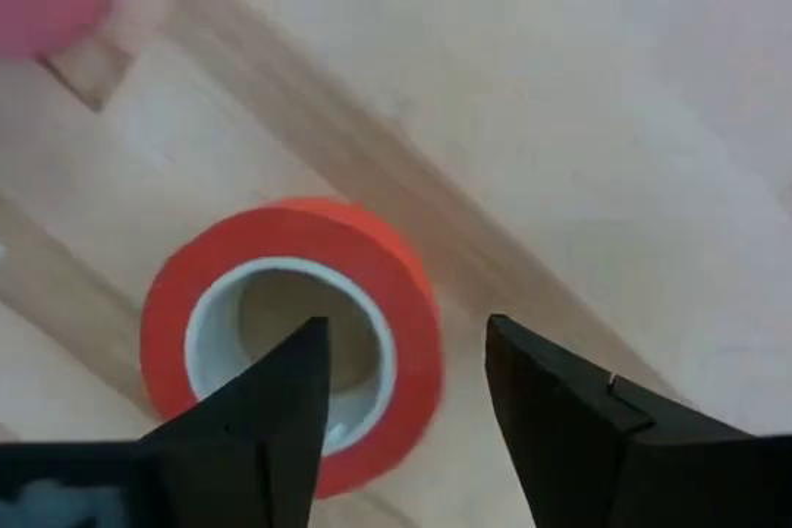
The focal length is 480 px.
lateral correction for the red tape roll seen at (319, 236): left
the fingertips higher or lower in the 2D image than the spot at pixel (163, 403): higher
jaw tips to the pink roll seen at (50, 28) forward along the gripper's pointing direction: 2.3 cm
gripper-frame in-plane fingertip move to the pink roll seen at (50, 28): 8.4 cm left; 6.8 cm up
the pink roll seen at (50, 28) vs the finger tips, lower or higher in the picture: higher
